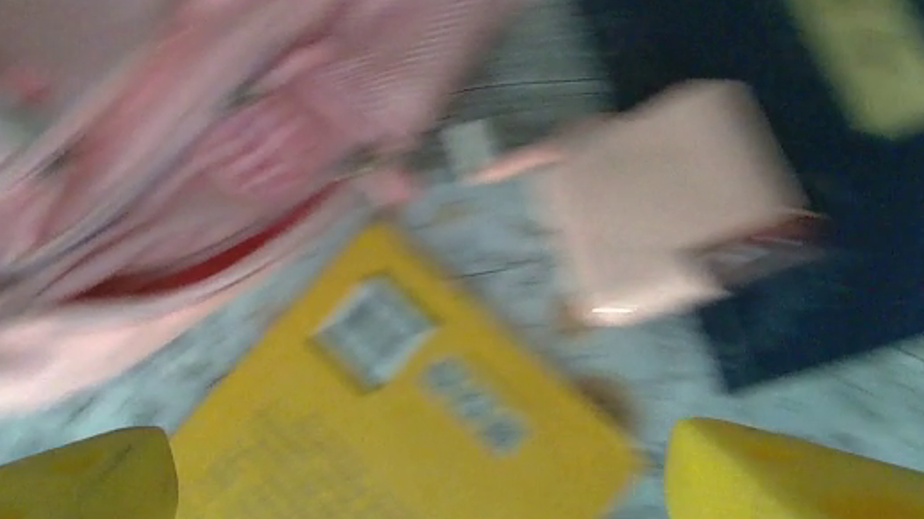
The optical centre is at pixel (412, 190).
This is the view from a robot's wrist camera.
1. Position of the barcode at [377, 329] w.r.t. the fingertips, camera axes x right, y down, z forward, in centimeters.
(-1.5, 2.0, 18.7)
